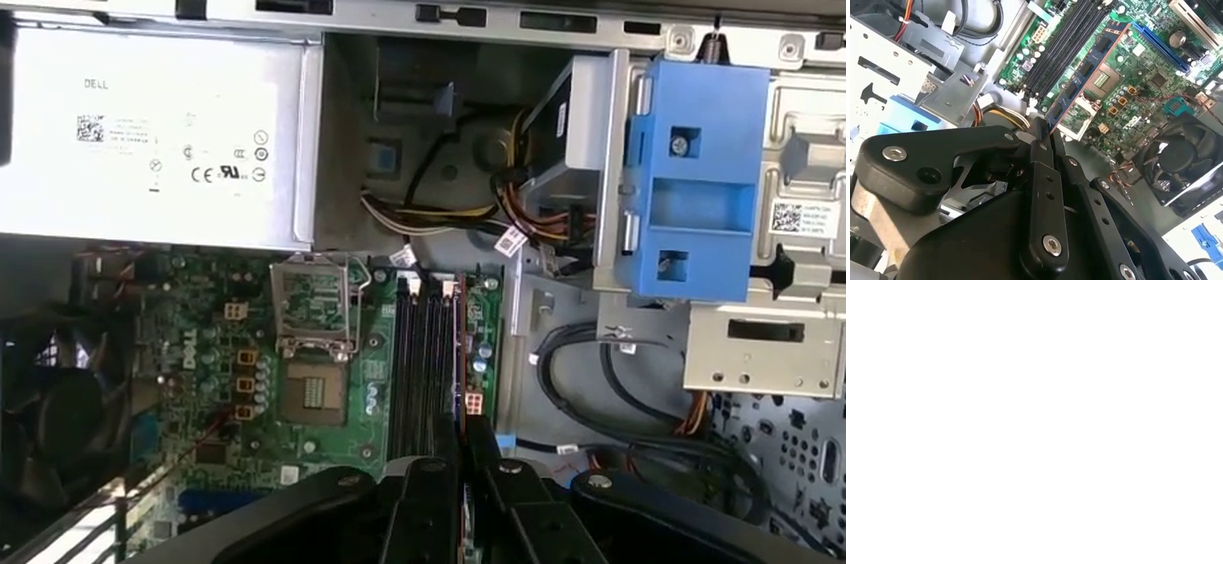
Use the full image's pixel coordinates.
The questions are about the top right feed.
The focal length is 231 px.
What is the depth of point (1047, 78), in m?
0.309
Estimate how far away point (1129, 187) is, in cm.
33.1
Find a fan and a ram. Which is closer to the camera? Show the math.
Fan: at (1182, 157), depth ≈ 26.0 cm
Ram: at (1089, 70), depth ≈ 13.8 cm
Depths: 13.8 < 26.0
Answer: ram
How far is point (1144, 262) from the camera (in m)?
0.084
